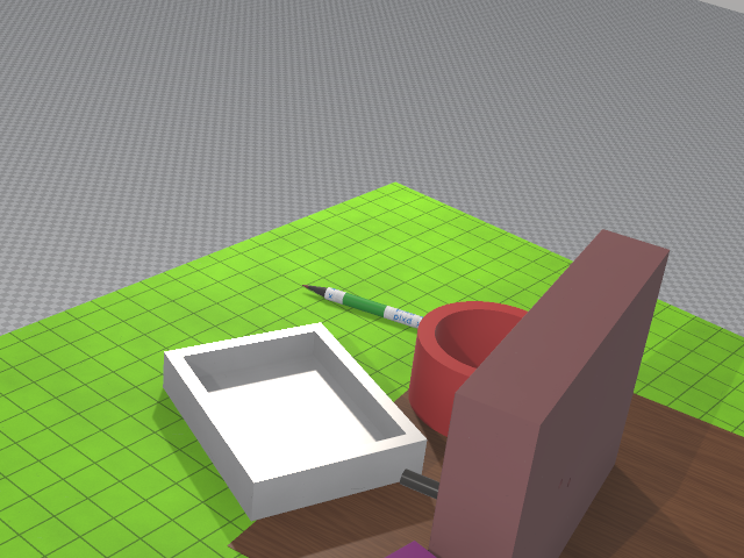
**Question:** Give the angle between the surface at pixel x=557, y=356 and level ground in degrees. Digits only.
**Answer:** 0

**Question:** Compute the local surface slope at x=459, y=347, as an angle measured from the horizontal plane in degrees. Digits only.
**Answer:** 90

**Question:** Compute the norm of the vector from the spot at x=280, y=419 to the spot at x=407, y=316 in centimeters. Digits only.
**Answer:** 16.1

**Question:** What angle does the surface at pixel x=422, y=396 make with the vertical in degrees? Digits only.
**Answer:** 0

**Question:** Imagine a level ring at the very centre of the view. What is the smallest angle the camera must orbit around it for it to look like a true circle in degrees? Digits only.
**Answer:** 61

